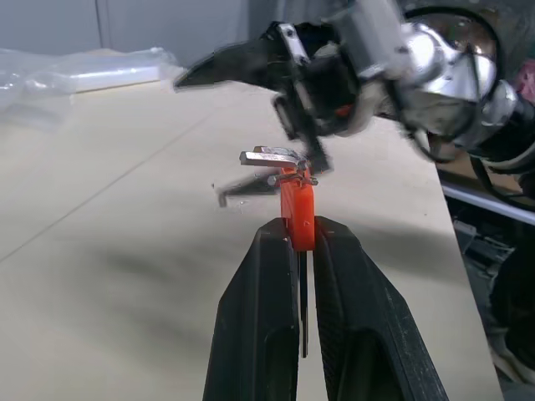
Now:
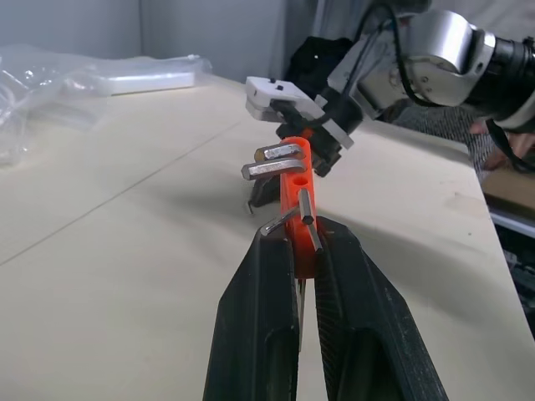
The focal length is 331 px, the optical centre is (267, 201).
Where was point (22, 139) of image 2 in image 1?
out of view
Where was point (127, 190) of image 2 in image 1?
[101, 191]
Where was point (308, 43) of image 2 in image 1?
[271, 32]
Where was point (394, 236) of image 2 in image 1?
[358, 220]
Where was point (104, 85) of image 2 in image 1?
[66, 83]
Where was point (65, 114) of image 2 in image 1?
[28, 115]
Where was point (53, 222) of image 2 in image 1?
[30, 229]
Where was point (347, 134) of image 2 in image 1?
moved
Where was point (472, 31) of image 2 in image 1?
moved
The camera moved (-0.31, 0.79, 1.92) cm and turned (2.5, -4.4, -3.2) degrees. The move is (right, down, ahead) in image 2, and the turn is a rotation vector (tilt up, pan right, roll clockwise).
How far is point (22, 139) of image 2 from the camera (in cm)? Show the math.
In image 1: out of view, so can't triangulate
Estimated depth ≈ 38.9 cm
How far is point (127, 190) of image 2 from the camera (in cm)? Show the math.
In image 1: (101, 191)
Lens distortion: small
With the camera's turn undone = (101, 191) rotated by (-2.5, 4.4, 3.2) degrees = (132, 197)
Disparity in y = 197 − 190 = 7 px, too small to triangulate
Estimated depth ≈ 33.8 cm
